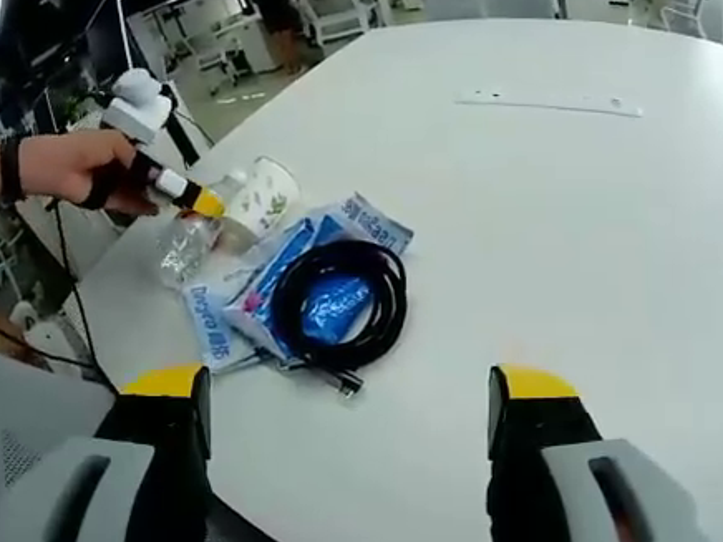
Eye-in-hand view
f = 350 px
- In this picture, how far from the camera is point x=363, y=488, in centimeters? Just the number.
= 19.6
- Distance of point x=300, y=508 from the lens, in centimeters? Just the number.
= 19.3
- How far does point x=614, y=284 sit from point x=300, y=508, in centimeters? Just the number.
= 28.2
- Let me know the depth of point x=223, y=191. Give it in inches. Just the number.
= 15.7
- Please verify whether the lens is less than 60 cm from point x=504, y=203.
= Yes
